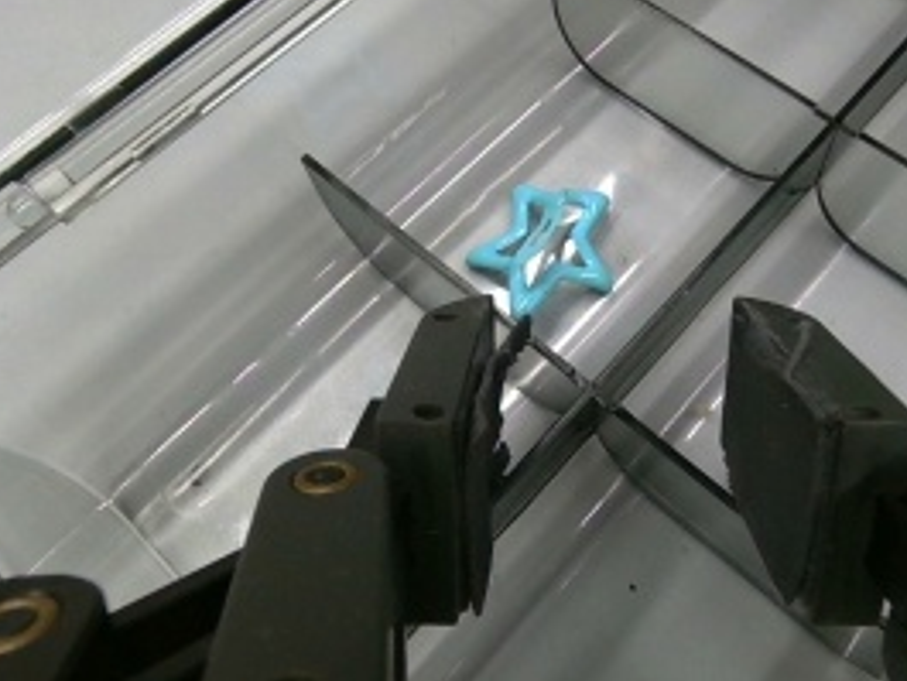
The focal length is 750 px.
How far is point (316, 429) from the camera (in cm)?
12.5
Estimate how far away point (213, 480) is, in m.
0.122
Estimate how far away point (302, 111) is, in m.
0.151
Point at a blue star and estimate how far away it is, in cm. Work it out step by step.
Position in the image: (542, 254)
Edges: (470, 253), (593, 248)
Apparent size = √((593 - 470)² + (253 - 248)²) = 123 px
True size ≈ 2.2 cm
Distance from the camera = focal length · true size / apparent size = 750 · 2.2 / 123 = 13.4 cm
